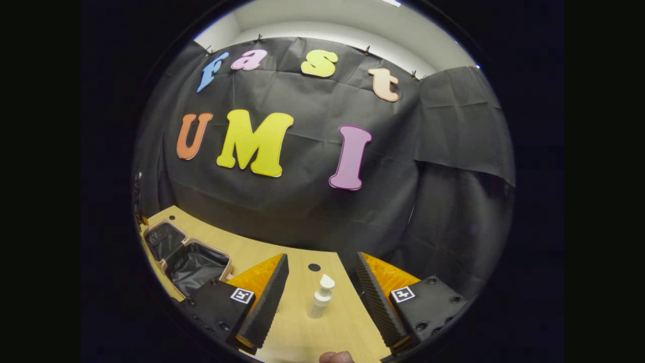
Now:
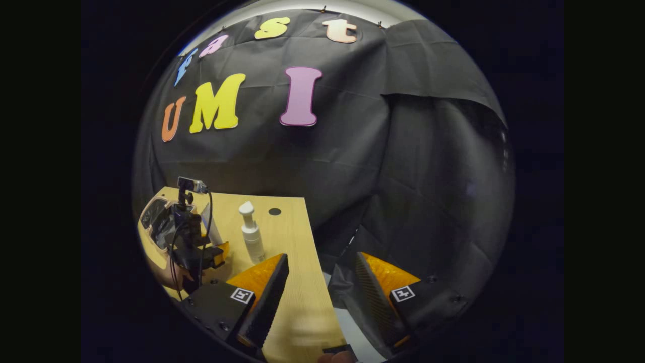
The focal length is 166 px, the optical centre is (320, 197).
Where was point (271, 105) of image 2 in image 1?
[321, 164]
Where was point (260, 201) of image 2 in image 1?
[297, 255]
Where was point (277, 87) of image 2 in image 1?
[328, 144]
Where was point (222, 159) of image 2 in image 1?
[259, 208]
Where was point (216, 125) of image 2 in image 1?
[254, 168]
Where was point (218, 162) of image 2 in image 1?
[254, 210]
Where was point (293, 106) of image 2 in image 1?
[343, 169]
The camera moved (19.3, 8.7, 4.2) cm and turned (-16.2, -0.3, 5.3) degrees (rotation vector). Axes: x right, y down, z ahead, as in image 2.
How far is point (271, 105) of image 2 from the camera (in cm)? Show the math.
Match in image 1: (321, 164)
Lens distortion: too large to triangulate
Depth ≈ 60.8 cm
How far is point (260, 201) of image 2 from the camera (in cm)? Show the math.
Match in image 1: (297, 255)
Lens distortion: too large to triangulate
Depth ≈ 75.2 cm
